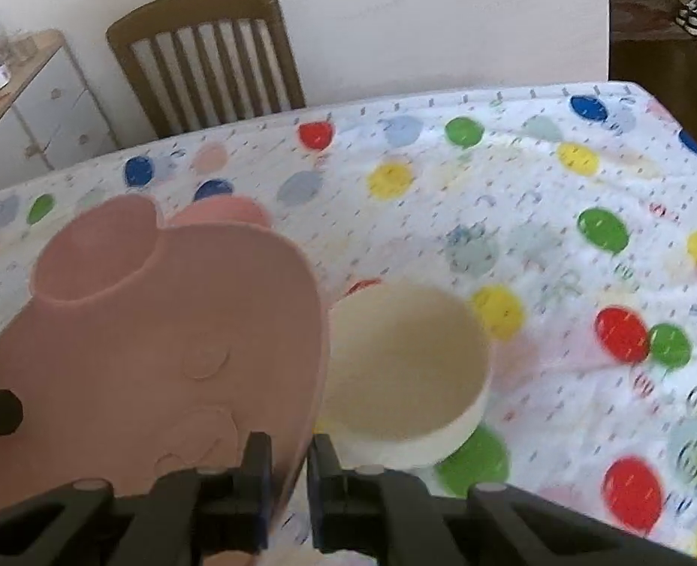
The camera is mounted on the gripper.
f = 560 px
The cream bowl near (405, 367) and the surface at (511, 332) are 85 mm apart.
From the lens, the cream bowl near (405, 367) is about 352 mm away.
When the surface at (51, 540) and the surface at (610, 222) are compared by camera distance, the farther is the surface at (610, 222).
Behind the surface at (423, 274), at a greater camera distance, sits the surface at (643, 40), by 1704 mm.
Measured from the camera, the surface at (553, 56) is 1243 mm away.
